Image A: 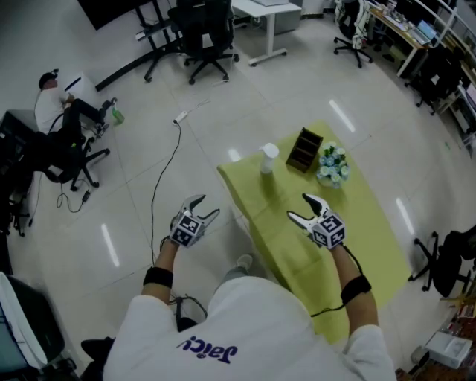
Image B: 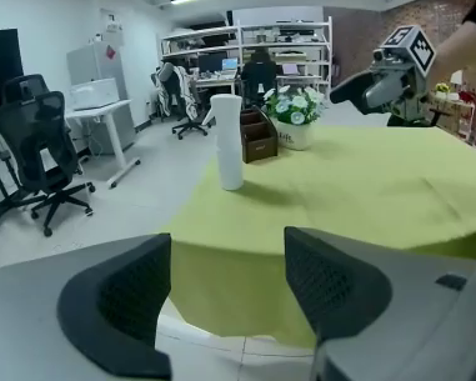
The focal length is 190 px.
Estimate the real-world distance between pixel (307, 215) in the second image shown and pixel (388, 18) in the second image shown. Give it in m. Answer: My estimate is 5.43 m.
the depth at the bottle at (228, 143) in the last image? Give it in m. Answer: 0.34 m.
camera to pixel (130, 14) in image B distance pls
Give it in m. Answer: About 2.08 m from the camera.
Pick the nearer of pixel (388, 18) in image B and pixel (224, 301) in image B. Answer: That's pixel (224, 301) in image B.
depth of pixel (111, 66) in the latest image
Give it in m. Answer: Depth: 1.75 m.
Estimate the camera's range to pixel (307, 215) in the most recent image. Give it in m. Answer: It's roughly 0.33 m from the lens.
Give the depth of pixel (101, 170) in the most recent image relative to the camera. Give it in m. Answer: 1.93 m.
